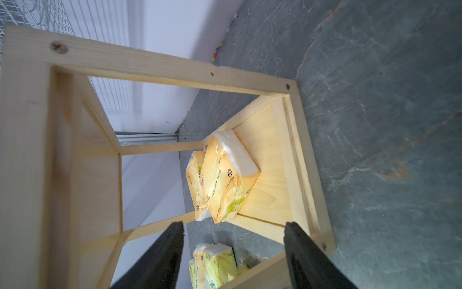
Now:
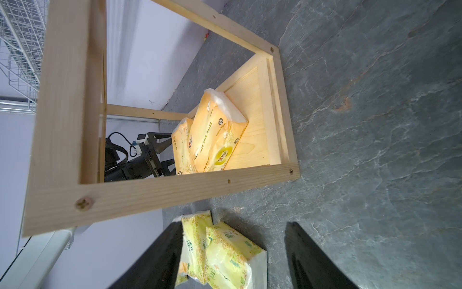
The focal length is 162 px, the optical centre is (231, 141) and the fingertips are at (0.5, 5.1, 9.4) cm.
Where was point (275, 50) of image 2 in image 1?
[292, 86]
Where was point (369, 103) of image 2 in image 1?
[442, 179]
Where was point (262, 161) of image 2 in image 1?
[285, 220]
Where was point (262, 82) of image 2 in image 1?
[278, 125]
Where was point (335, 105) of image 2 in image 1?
[383, 169]
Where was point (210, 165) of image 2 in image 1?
[222, 214]
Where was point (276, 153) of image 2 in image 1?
[303, 218]
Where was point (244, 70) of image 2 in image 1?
[256, 106]
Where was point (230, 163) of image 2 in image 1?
[245, 209]
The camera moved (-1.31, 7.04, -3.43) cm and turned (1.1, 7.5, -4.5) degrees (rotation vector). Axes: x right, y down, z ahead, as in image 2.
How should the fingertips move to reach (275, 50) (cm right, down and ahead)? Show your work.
Match in image 1: (292, 86)
Lens distortion: small, but non-square pixels can throw off triangulation
Depth by eye: about 23.4 cm
Right of the camera: about 6.4 cm
Down from the camera: about -12.2 cm
From the fingertips = (right, down, depth) - fingertips = (6.4, -12.2, 23.4) - (0.5, 5.1, 9.4) = (5.9, -17.3, 14.0) cm
Would the fingertips close on that exact spot? no
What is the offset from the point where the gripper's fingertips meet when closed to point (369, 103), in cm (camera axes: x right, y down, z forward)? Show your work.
Match in image 1: (442, 179)
Lens distortion: small
Corrected for the turn = (442, 179) rotated by (-1.1, -7.5, 4.5) degrees = (391, 190)
Disparity in y = 190 - 103 = 87 px
Pixels from centre = 190 - 141 = 49 px
Depth = (focal length * move down - pixels from centre * move ahead) / disparity = (162 * 7.04 - 49 * (-3.43)) / 87 = (1140.48 - (-168.07)) / 87 = 1308.55 / 87 = 15.0 cm
Right of the camera: about 12.9 cm
Down from the camera: about -3.3 cm
From the fingertips = (right, down, depth) - fingertips = (12.9, -3.3, 15.0) - (0.5, 5.1, 9.4) = (12.4, -8.4, 5.6) cm
Would the fingertips close on that exact spot? no
